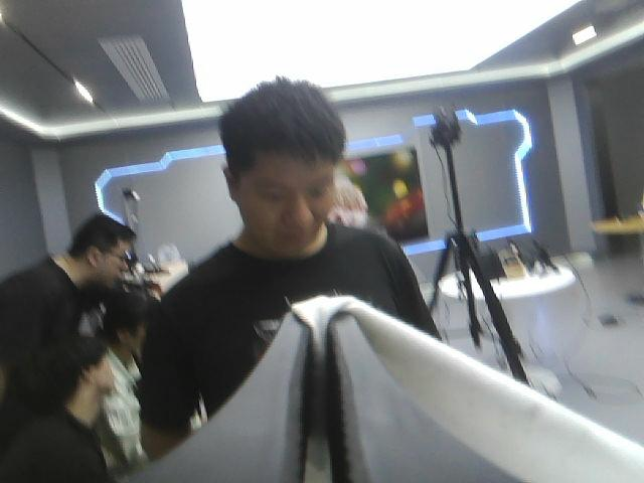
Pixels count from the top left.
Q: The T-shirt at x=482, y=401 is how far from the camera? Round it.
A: Roughly 5 inches.
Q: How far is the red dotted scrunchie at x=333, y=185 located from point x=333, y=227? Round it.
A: This image doesn't seem to have a red dotted scrunchie in it.
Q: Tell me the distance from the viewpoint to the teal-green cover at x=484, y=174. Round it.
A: I can't spot any teal-green cover.
